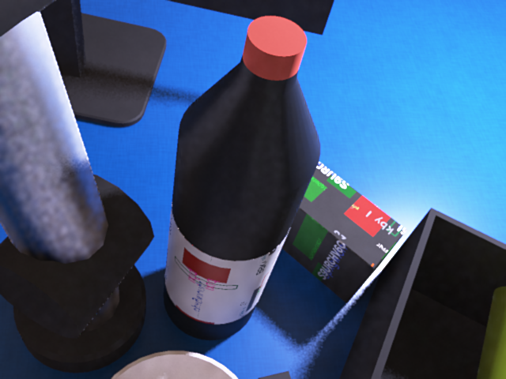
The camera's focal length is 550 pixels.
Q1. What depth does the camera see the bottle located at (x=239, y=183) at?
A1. 30.5 cm

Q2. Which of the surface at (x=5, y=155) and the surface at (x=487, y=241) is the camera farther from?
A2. the surface at (x=487, y=241)

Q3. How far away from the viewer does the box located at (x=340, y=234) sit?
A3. 49.3 cm

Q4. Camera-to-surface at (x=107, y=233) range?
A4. 37.7 cm

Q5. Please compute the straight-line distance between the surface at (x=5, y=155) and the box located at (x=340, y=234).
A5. 30.3 cm

